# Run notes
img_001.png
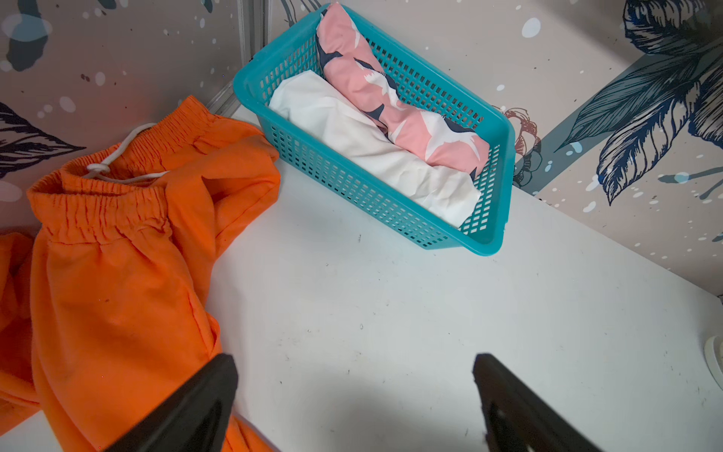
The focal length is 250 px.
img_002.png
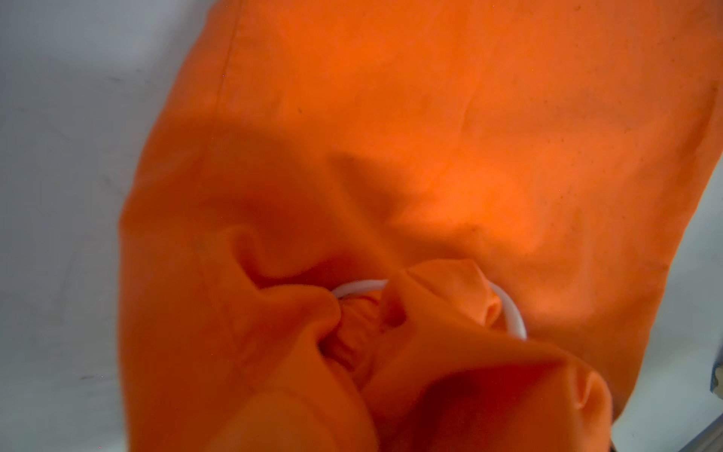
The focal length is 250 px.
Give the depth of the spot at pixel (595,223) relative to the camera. 17.0 centimeters.
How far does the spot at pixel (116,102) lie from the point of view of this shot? 7.4 centimeters.
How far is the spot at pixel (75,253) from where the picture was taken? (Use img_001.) 22.6 centimeters.
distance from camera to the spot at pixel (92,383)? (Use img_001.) 18.5 centimeters.
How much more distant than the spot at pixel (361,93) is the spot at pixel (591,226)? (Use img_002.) 7.2 centimeters.
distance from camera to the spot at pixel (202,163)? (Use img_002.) 8.0 centimeters.
